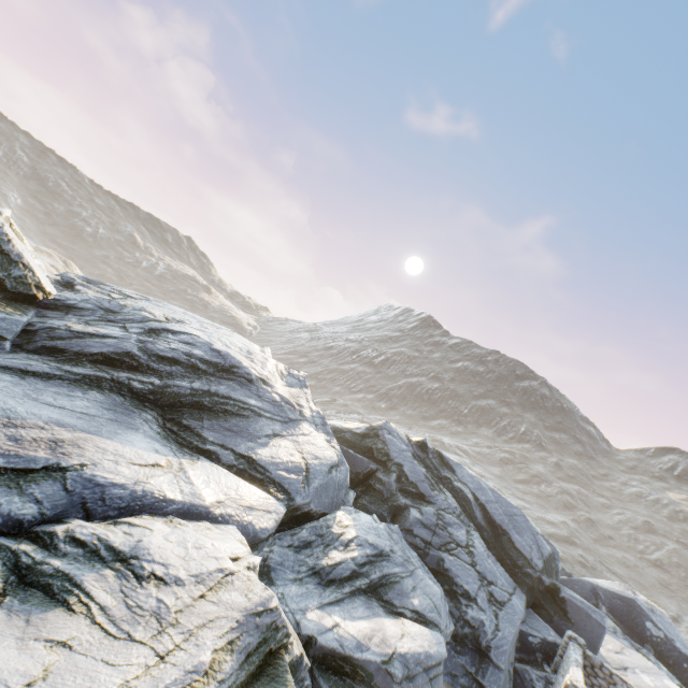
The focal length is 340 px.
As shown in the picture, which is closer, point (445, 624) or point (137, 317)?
point (445, 624)

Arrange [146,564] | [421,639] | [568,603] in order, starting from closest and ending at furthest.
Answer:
[146,564], [421,639], [568,603]

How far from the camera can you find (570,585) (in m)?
22.6

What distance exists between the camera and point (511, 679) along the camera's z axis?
550 inches

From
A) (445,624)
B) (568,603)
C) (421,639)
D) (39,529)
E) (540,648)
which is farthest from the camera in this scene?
(568,603)

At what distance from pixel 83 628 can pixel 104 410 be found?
703 centimetres

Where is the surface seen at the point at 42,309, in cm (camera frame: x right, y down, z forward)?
(-1170, -136, 1334)

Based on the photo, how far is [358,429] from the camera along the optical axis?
22.9 metres

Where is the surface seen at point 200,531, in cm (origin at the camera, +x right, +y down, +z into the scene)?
(-315, 411, 754)

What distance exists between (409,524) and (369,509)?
249cm

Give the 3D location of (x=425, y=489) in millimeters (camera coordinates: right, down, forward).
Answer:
(4365, 7834, 18500)

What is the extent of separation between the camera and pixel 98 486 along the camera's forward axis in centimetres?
754

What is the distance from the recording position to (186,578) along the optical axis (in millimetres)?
5902

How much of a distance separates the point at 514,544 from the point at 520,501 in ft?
129

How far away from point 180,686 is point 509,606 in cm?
1547

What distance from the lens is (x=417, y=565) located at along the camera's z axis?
43.3 feet

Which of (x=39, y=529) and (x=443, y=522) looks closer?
(x=39, y=529)

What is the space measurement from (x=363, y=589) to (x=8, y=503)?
9.70m

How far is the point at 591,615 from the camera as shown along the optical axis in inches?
662

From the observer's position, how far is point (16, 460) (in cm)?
679

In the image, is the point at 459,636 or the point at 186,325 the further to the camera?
the point at 186,325

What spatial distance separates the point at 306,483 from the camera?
1239 centimetres

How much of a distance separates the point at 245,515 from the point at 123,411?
5240 mm
